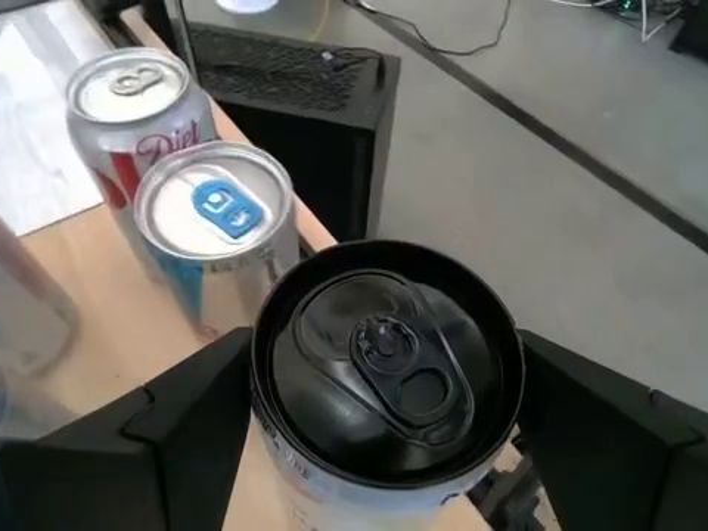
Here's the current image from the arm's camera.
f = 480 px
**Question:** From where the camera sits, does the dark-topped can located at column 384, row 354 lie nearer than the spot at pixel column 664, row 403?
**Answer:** no

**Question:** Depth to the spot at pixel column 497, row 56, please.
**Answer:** ~207.2 centimetres

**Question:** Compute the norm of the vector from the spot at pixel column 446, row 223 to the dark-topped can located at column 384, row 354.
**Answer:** ~141.7 centimetres

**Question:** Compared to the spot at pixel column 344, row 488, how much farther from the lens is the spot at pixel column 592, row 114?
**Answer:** ~176.1 centimetres

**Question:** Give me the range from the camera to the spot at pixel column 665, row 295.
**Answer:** ~136.6 centimetres

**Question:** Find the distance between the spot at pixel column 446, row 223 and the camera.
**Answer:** ~147.7 centimetres

